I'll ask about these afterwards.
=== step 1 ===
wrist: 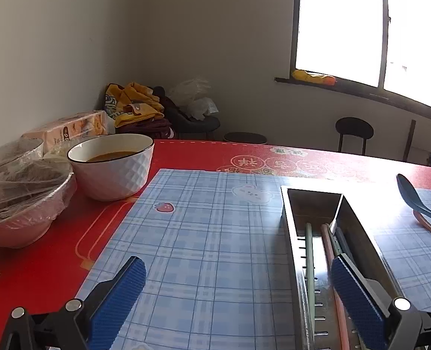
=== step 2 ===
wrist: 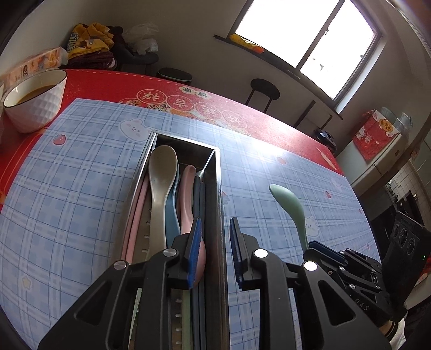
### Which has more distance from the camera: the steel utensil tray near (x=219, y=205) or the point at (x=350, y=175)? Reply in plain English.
Of the two, the point at (x=350, y=175) and the steel utensil tray near (x=219, y=205), the farther is the point at (x=350, y=175).

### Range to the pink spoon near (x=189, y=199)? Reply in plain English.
The depth of the pink spoon near (x=189, y=199) is 19.0 cm.

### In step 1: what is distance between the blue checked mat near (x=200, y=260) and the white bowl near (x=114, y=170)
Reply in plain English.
Going straight from the blue checked mat near (x=200, y=260) to the white bowl near (x=114, y=170) covers 16.8 cm.

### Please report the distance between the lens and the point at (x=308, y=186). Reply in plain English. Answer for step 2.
The depth of the point at (x=308, y=186) is 36.2 cm.

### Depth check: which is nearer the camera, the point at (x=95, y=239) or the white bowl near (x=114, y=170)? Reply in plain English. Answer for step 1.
Of the point at (x=95, y=239) and the white bowl near (x=114, y=170), the one in front from the camera's view is the point at (x=95, y=239).

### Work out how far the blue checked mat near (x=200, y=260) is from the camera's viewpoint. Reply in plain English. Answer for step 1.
The camera is separated from the blue checked mat near (x=200, y=260) by 22.6 cm.

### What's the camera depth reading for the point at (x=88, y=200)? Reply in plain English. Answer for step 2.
Along the camera's viewing axis, the point at (x=88, y=200) is 14.7 cm out.

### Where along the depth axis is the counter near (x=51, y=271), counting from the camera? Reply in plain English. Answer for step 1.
The camera sees the counter near (x=51, y=271) at a depth of 18.8 cm.

